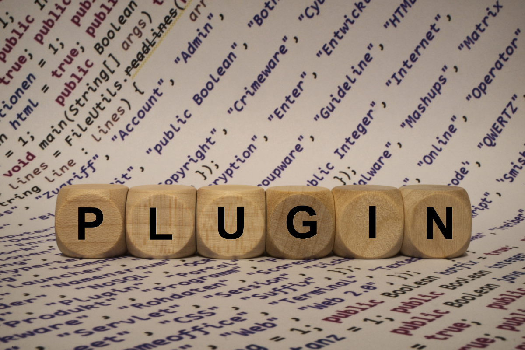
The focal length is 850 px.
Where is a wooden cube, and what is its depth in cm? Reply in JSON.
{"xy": [92, 213], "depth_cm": 18.5}
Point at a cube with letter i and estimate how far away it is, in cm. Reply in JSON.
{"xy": [368, 221], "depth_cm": 18.5}
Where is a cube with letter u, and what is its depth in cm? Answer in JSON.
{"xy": [231, 221], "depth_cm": 18.4}
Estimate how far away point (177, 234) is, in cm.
18.5
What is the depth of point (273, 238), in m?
0.18
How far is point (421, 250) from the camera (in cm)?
18.7
